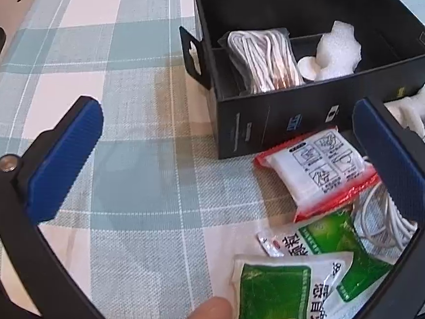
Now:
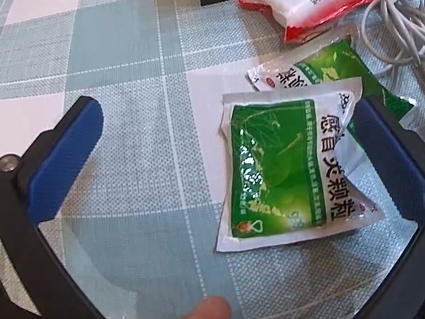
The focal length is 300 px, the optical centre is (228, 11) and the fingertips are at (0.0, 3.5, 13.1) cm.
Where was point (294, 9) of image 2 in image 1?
[306, 197]
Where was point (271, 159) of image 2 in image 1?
[270, 310]
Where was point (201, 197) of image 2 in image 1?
out of view
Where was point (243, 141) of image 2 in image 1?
[249, 294]
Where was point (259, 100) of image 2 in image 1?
[265, 261]
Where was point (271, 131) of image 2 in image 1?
[273, 290]
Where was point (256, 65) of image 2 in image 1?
[266, 226]
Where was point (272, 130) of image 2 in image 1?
[273, 289]
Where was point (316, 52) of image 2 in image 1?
[319, 221]
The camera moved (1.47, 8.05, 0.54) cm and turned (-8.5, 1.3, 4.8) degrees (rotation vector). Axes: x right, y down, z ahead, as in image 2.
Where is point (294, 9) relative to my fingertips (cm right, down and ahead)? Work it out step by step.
In image 1: (306, 197)
Lens distortion: too large to triangulate
Depth ≈ 15.3 cm
Right of the camera = (x − centre x) × depth ÷ focal length = (294 − 228) × 15.3 ÷ 300 = 3.4 cm
Down from the camera = (y − centre y) × depth ÷ focal length = (9 − 11) × 15.3 ÷ 300 = -0.1 cm
From the fingertips = (right, down, depth) − fingertips = (3.4, -0.1, 15.3) − (0.0, 3.5, 13.1) = (3.4, -3.6, 2.2) cm
Is that point where the fingertips would close? no
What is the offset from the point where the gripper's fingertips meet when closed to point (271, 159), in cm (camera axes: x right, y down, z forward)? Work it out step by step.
In image 1: (270, 310)
Lens distortion: too large to triangulate
Depth ≈ 11.7 cm
Right of the camera ≈ 1.8 cm
Down from the camera ≈ 6.4 cm
From the fingertips = (right, down, depth) − fingertips = (1.8, 6.4, 11.7) − (0.0, 3.5, 13.1) = (1.8, 2.9, -1.4) cm
Is that point where the fingertips would close? no
